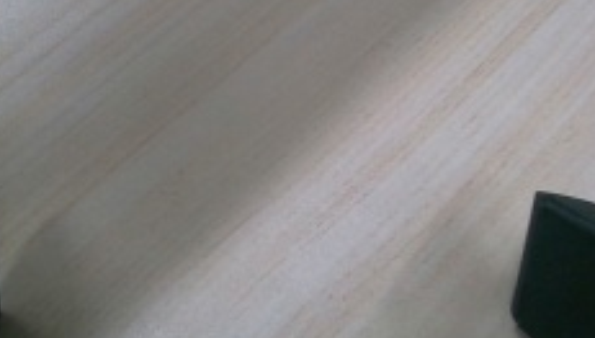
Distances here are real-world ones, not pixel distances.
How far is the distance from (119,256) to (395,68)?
0.236 feet

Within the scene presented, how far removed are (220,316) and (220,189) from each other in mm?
24

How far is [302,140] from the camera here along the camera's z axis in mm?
116

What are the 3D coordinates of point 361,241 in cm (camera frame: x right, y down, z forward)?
(1.1, 1.4, 10.8)

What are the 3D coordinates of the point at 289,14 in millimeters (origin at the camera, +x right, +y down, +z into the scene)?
(-2, -36, 132)

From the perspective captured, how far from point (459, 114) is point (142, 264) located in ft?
0.237

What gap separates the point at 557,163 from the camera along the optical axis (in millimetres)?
123

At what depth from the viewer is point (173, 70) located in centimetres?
11.9

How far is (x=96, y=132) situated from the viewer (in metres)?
0.109

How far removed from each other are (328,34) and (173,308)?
71 millimetres

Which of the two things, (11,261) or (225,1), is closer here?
(11,261)

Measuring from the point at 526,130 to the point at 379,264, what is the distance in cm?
4.5

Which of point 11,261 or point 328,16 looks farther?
point 328,16

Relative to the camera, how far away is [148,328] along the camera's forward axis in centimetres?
9.4

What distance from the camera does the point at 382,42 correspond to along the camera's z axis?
13.2 centimetres

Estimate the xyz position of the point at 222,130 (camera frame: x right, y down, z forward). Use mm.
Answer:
(-16, -8, 114)

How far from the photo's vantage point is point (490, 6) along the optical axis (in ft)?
0.463

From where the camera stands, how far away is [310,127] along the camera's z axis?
0.118m

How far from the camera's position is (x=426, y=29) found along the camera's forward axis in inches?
5.32

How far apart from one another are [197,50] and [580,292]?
8.4cm
